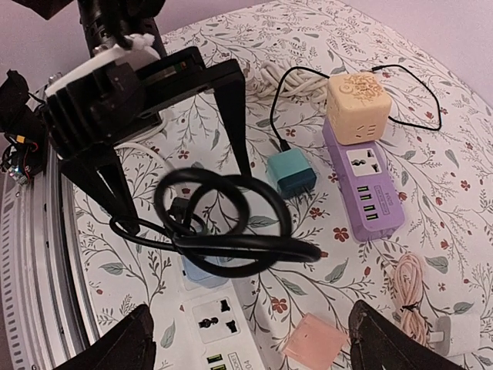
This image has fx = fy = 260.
Prompt: To stretch a string straight from the camera to one object, which needs the shorter string, the plug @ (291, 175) or the pink cube @ (316, 342)?
Response: the pink cube

Prompt: If an editor dragged the two together until they overlapped, respecting occlusion by depth, which of the pink cube @ (316, 342) or the plug would stay fully visible?
Response: the pink cube

